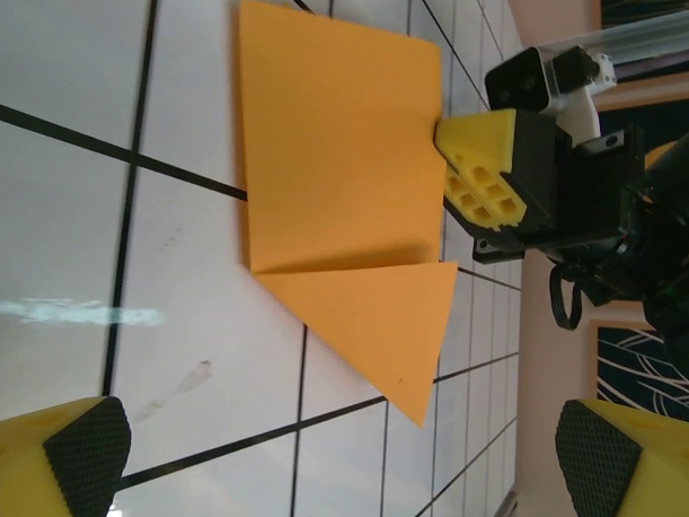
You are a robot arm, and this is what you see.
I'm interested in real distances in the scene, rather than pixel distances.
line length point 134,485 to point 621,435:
13.6 centimeters.
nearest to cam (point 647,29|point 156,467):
Point 156,467.
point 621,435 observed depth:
7.6 centimeters.
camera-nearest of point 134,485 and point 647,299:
Point 134,485.
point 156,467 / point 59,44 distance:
13.1 centimeters.
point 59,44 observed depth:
11.8 centimeters.
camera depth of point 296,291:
19.4 centimeters.
